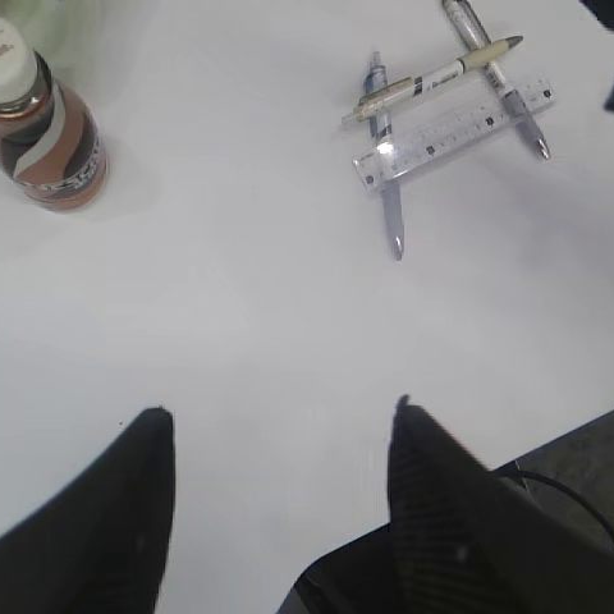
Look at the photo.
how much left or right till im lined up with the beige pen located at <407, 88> That's 8.8 centimetres right.
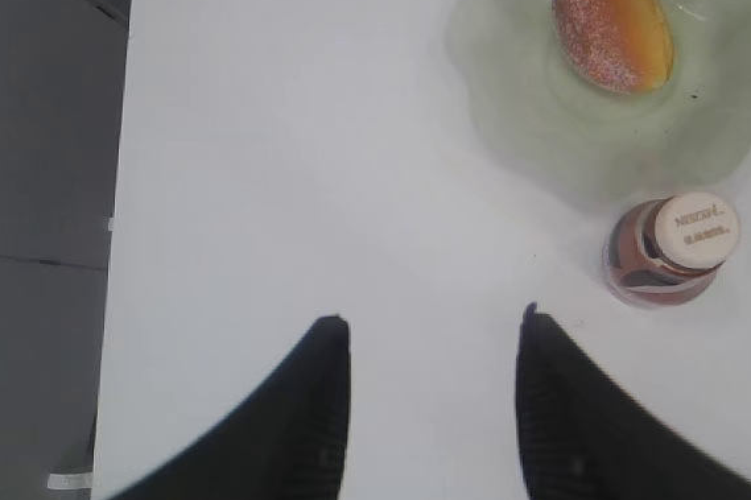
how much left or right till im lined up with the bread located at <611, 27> That's 11.3 centimetres right.
